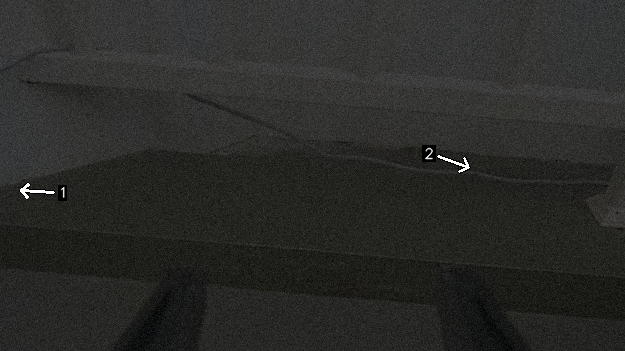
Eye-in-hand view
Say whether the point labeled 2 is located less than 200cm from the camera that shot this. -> Yes.
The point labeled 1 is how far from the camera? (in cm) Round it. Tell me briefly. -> It's about 84cm away.
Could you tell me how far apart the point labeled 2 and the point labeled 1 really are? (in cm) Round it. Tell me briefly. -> approx 70cm
